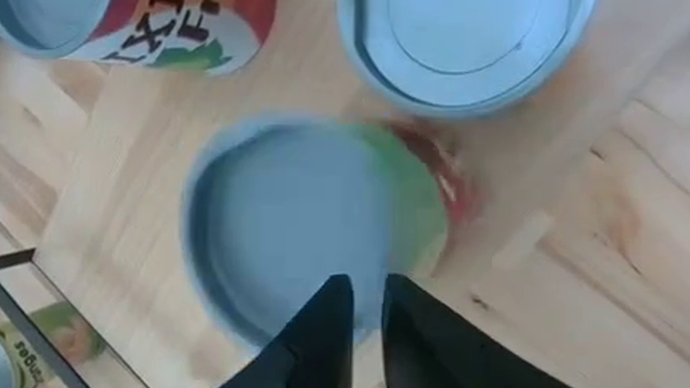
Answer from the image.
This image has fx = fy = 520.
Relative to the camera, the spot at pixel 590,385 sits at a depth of 25.2 cm.
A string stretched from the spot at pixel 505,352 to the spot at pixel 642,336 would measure 20.9 cm.
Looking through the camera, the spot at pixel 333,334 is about 7.6 cm away.
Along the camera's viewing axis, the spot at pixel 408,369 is 8.8 cm out.
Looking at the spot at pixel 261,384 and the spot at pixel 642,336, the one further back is the spot at pixel 642,336.
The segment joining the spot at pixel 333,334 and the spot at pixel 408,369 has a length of 2.0 cm.
